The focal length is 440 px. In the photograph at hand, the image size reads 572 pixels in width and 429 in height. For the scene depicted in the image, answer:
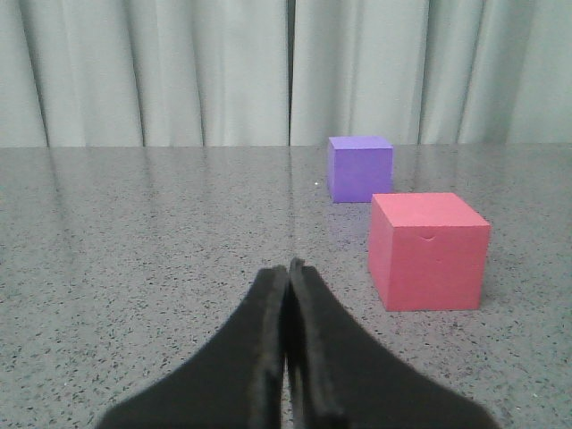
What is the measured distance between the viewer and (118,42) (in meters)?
0.655

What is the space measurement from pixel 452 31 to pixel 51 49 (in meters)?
0.604

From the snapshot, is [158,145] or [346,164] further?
[158,145]

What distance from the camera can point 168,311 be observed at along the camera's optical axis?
0.288m

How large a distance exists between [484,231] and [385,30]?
0.481m

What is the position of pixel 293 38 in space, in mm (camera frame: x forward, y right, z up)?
(673, 10, 238)

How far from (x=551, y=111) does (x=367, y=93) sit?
309mm

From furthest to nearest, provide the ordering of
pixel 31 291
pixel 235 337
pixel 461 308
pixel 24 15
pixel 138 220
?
pixel 24 15 > pixel 138 220 > pixel 31 291 > pixel 461 308 > pixel 235 337

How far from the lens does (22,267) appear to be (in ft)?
1.135

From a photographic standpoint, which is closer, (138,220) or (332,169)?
(138,220)

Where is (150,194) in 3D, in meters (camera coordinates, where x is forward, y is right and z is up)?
(0.507, -0.157, 0.000)

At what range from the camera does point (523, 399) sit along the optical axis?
8.47 inches

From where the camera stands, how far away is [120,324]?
0.904ft

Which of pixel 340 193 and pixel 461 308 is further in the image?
pixel 340 193

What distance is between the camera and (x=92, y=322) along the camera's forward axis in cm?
27.9

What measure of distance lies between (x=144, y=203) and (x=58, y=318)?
0.684 ft

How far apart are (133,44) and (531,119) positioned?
0.648 metres

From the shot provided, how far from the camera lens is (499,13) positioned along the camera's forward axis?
0.653 meters

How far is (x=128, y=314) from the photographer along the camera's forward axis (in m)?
0.286

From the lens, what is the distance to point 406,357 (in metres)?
0.244

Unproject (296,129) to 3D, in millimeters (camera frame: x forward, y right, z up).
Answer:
(705, 15, 106)

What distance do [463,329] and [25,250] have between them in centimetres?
34.7

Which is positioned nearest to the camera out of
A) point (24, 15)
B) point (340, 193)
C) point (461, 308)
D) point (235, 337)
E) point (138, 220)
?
point (235, 337)
